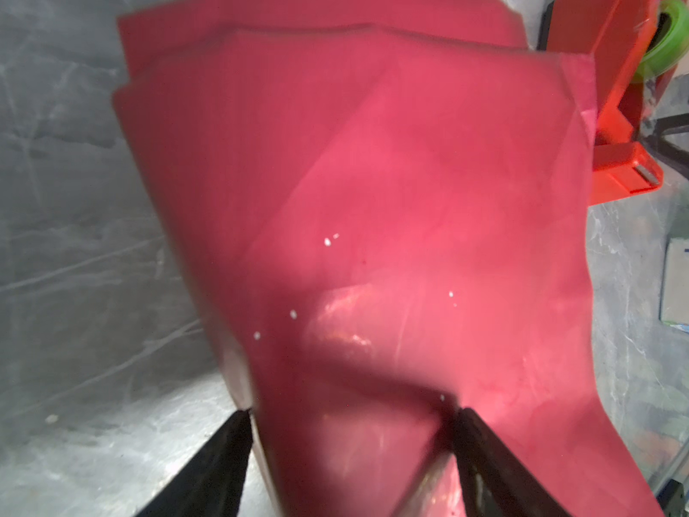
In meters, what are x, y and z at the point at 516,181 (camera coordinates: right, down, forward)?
(0.050, -0.021, 0.081)

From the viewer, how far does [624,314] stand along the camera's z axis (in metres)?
0.299

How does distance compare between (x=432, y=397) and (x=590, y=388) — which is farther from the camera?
(x=590, y=388)

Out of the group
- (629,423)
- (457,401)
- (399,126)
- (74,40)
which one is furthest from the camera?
(629,423)

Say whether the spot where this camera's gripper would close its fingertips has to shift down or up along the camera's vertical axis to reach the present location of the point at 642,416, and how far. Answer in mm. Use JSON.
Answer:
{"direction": "down", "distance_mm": 122}

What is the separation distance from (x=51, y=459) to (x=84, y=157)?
10.2 cm

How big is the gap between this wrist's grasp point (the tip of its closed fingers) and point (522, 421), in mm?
61

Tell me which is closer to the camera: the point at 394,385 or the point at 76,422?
the point at 394,385

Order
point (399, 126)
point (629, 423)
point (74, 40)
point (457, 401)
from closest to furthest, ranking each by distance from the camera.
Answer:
point (399, 126) < point (457, 401) < point (74, 40) < point (629, 423)

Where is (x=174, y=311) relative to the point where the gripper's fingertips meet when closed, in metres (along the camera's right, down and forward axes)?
(-0.073, -0.031, 0.028)

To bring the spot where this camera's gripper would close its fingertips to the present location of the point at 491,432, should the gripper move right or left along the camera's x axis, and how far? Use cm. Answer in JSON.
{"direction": "right", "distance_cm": 3.7}

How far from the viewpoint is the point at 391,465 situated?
3.05 inches

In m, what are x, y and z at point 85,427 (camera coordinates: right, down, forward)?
(-0.095, 0.058, 0.110)

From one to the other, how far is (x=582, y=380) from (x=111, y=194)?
0.199 m

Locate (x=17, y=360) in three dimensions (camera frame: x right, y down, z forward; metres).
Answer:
(-0.111, 0.033, 0.103)

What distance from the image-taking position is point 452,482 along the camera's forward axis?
0.087 m

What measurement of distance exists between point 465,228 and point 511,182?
21 millimetres

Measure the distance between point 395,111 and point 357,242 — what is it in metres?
0.028

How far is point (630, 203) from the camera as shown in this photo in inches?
11.89

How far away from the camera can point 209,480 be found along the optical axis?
0.219ft

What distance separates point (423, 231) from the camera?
69mm

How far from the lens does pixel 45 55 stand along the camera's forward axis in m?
0.105

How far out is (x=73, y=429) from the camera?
109 mm

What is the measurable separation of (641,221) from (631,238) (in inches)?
1.24

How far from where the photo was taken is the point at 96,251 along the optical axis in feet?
0.366

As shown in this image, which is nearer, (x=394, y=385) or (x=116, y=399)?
(x=394, y=385)

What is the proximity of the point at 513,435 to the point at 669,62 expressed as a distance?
0.267 meters
